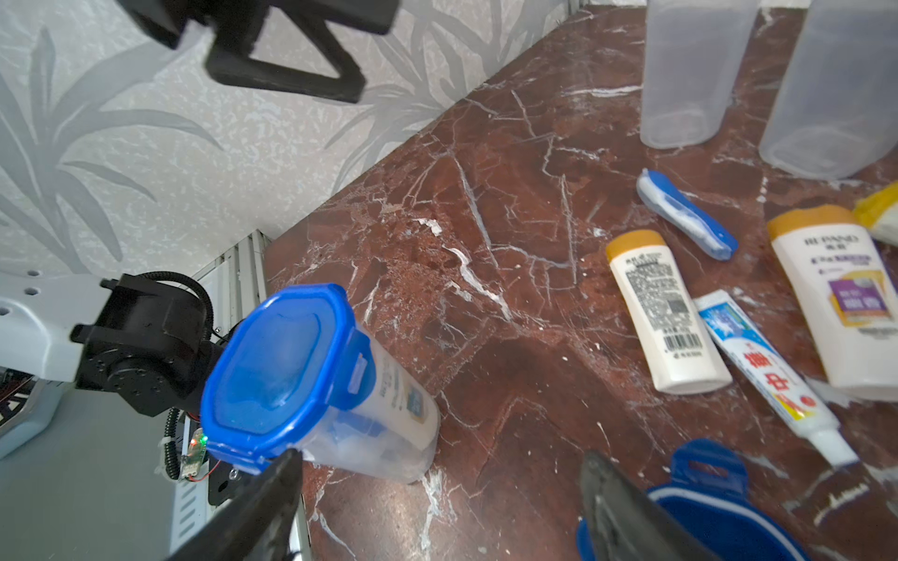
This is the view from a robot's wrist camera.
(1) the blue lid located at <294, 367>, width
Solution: About 8.3 cm
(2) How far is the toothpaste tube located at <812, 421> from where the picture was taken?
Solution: About 16.5 cm
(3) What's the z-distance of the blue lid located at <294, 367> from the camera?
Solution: About 14.8 cm
